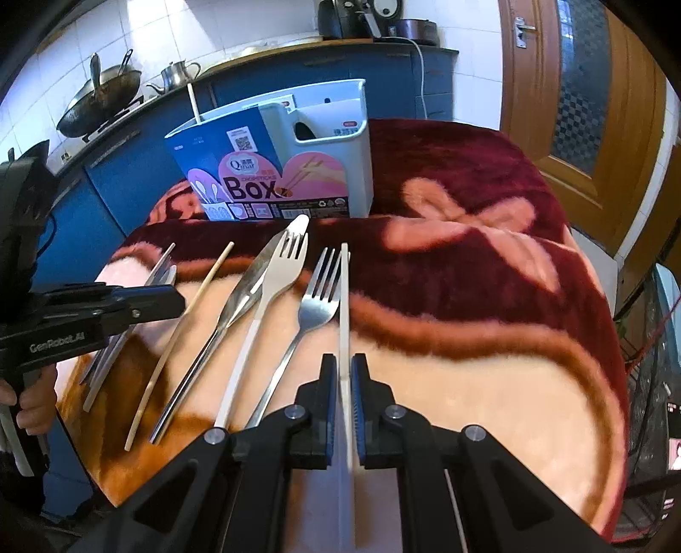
[request] depth from camera for the spot at (x=393, y=101)
[reply] about 85.1 cm
[request] Not the pixel distance, the real one: how far is the spot at (x=442, y=105) from the spot at (x=196, y=116)?
[reply] about 135.8 cm
[request] Does the camera see the spot at (x=206, y=196) from a shorter distance than the spot at (x=325, y=103)? Reply YES or NO.
[reply] NO
[request] How far does the camera sit from the spot at (x=196, y=116)?
[reply] about 20.2 cm
[request] How far would I have to move to get from the spot at (x=411, y=424) to the spot at (x=514, y=425) in a straight line?
[reply] about 7.4 cm
[request] If I'm looking through this camera, how far away is the spot at (x=514, y=425)?
[reply] about 9.7 cm
[request] which is deeper the spot at (x=442, y=105) or the spot at (x=411, y=424)
[reply] the spot at (x=442, y=105)
